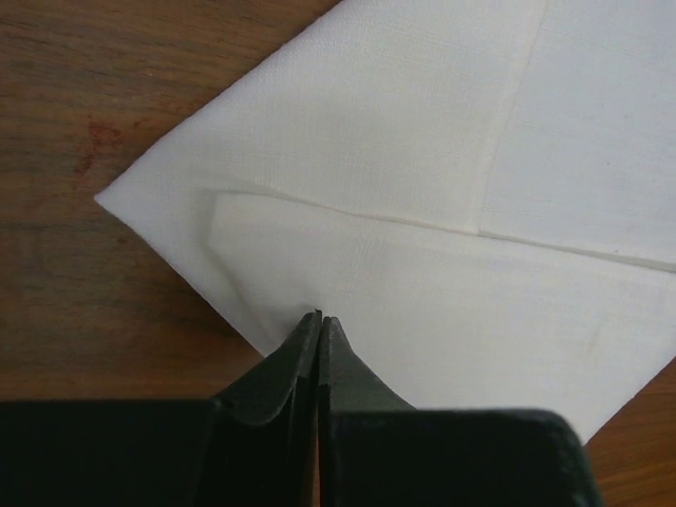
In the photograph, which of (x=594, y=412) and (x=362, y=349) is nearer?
(x=362, y=349)

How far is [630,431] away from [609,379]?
57mm

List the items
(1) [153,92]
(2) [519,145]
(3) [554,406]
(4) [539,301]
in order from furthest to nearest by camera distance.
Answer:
(3) [554,406] > (4) [539,301] > (2) [519,145] > (1) [153,92]

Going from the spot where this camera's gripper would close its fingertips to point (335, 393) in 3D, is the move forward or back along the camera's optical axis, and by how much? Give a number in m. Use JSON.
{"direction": "back", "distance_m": 0.068}

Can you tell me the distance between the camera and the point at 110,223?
13.5cm

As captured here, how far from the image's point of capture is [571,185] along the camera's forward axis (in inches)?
7.58

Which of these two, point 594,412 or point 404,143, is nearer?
point 404,143

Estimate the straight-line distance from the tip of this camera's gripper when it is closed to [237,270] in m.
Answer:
0.036

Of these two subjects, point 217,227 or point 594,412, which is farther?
point 594,412

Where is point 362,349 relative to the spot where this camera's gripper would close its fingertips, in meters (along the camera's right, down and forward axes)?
(0.016, 0.015, 0.029)

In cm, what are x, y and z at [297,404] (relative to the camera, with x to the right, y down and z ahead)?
(-0.9, 2.8, 7.8)

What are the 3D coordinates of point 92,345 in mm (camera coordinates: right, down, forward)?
(-89, 31, 143)

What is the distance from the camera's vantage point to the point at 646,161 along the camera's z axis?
20.5 centimetres

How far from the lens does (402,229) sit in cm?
16.8

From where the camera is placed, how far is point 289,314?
160mm

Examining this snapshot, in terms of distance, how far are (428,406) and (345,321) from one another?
0.221 feet

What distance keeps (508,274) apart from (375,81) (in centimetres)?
10.7

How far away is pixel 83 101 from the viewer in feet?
0.405

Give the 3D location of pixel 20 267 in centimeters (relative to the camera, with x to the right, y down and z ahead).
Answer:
(-10.3, 0.3, 13.0)

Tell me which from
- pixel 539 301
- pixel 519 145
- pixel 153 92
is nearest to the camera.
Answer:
pixel 153 92

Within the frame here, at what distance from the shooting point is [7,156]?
0.121 meters

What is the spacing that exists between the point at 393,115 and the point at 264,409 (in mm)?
119

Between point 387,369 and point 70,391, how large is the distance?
124 millimetres

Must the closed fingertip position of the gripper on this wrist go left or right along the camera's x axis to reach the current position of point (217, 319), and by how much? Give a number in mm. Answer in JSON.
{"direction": "left", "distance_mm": 40}

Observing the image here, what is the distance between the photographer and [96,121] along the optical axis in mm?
126

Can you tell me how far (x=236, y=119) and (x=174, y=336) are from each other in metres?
0.081

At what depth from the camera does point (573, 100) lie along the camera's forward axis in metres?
0.180
